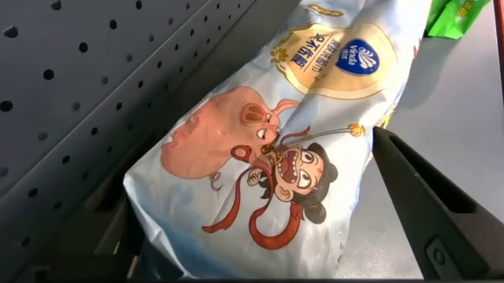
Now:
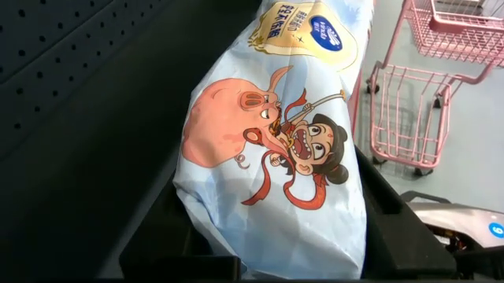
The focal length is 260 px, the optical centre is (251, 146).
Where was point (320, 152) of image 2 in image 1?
moved
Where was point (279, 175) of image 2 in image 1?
moved
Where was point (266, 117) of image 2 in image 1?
moved
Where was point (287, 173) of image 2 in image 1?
moved
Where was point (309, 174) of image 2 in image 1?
moved
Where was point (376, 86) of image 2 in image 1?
hidden
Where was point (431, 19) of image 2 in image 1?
out of view
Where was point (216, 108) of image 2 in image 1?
moved
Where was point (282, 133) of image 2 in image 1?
moved
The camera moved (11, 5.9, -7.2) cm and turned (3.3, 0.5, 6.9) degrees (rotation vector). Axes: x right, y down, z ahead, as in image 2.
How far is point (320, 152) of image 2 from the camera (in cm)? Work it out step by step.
Same point in image 1: it moved, so can't triangulate
Depth by eye ≈ 10.1 cm
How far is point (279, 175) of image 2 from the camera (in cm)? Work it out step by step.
Same point in image 1: it moved, so can't triangulate
Depth by eye ≈ 9.8 cm
